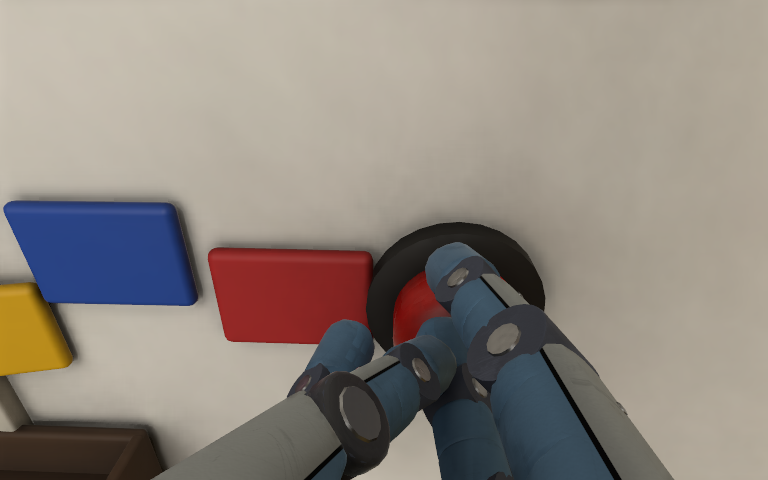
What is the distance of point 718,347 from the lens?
0.204 meters

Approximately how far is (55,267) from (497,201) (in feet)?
0.613

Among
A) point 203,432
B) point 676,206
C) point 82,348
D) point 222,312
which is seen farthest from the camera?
point 203,432

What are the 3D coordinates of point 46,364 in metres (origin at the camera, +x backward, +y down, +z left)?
(-0.212, 0.060, 0.164)

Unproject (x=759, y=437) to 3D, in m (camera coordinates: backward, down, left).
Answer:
(-0.233, 0.105, -0.200)

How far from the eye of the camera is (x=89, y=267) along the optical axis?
0.185 meters

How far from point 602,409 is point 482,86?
0.395 ft

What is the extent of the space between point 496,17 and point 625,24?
0.042 m

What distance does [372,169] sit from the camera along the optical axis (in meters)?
0.168

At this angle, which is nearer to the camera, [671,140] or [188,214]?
[671,140]

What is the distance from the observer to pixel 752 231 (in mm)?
175

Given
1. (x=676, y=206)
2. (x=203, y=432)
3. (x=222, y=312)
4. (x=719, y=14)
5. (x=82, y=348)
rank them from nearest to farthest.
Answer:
(x=719, y=14), (x=676, y=206), (x=222, y=312), (x=82, y=348), (x=203, y=432)

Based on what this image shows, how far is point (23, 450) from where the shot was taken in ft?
0.795

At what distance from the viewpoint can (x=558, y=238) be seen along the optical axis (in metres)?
0.180

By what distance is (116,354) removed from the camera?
221 millimetres

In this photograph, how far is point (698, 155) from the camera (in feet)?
0.527

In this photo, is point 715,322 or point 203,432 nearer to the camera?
point 715,322

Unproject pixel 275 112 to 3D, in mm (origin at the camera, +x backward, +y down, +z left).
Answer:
(-159, -46, 39)

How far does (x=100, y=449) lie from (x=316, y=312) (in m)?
0.157

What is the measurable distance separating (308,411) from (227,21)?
0.427ft

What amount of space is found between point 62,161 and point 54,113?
1.9cm

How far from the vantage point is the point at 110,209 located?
0.566 ft
